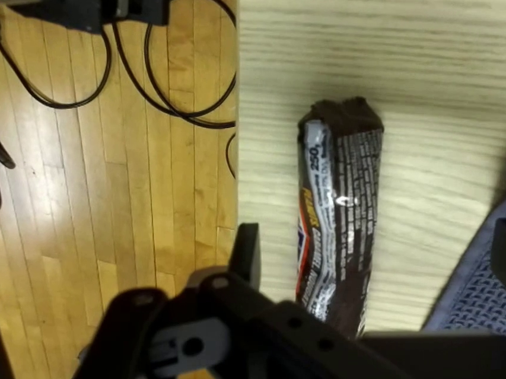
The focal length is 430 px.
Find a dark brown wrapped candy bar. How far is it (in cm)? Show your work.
Pixel: (341, 188)
Endpoints: (299, 214), (376, 219)
Span in pixels = sqrt((376 - 299)^2 + (219 - 214)^2) = 77 px
Physical span: about 3.1 cm
Depth = focal length * physical span / span in pixels = 430 * 3.1 / 77 = 17.3 cm
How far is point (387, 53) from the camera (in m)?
0.17
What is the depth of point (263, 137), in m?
0.19
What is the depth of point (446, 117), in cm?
17.1
